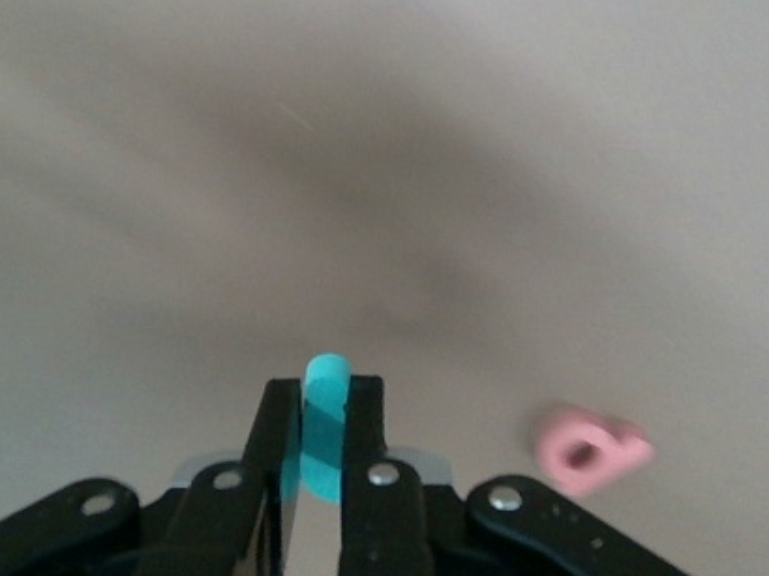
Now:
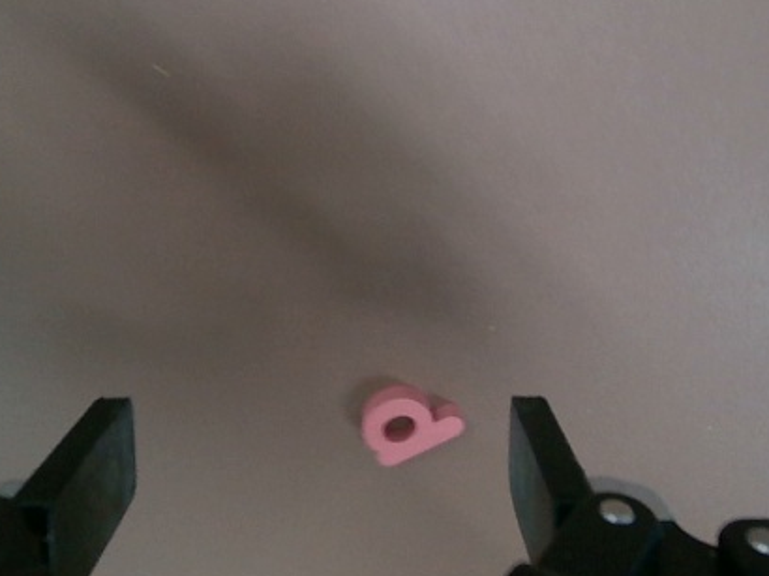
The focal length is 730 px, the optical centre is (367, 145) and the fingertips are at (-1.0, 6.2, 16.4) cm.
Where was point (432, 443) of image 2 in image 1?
[624, 470]
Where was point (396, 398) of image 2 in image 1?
[572, 424]
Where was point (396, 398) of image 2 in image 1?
[572, 424]
